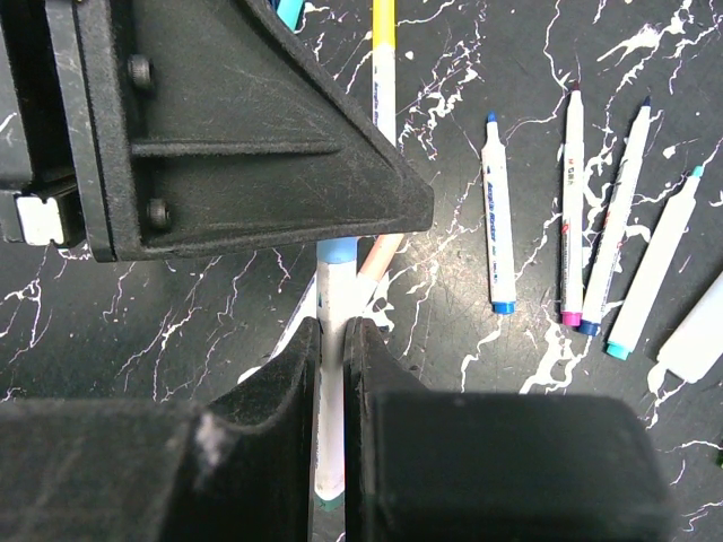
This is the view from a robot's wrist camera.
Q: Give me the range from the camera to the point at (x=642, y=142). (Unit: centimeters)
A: 23.8
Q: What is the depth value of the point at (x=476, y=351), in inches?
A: 9.8
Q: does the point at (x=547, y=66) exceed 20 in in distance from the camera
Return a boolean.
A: false
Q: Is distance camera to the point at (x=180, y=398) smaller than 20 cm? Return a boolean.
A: false
